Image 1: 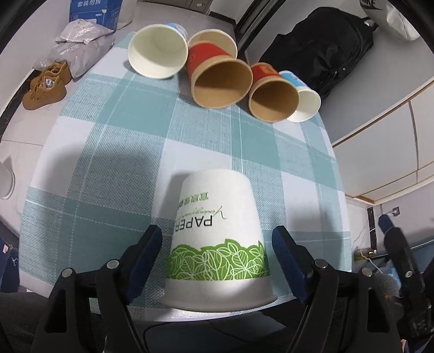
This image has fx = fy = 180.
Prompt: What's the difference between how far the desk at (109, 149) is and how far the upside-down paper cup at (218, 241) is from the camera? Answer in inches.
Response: 1.9in

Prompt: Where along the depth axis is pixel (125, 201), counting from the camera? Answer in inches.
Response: 4.8in

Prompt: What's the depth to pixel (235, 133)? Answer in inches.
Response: 7.9in

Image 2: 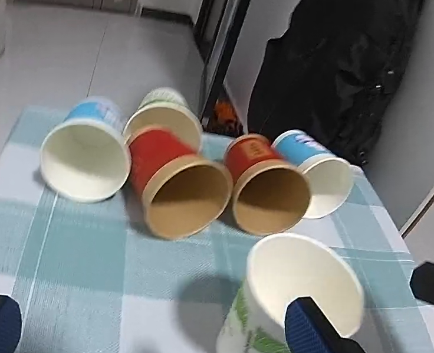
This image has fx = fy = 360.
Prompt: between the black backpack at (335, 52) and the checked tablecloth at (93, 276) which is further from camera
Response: The black backpack

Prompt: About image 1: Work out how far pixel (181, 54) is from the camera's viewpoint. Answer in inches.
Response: 6.4in

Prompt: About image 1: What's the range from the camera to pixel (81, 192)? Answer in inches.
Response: 4.2in

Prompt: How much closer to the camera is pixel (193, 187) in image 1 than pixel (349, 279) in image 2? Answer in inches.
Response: 3.6in

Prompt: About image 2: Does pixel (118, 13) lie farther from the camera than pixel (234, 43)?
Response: Yes

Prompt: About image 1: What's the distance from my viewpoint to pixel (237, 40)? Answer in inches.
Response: 54.3in

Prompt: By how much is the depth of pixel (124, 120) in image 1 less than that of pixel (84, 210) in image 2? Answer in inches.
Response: 5.2in

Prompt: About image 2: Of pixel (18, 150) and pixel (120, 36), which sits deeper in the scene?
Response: Pixel (120, 36)

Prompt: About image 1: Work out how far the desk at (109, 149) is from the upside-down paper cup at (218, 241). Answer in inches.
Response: 4.7in

